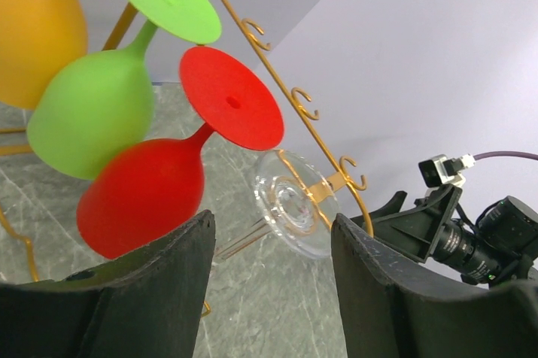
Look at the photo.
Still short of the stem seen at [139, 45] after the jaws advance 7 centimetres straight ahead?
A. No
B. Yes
B.
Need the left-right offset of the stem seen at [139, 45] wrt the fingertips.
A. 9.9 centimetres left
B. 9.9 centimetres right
A.
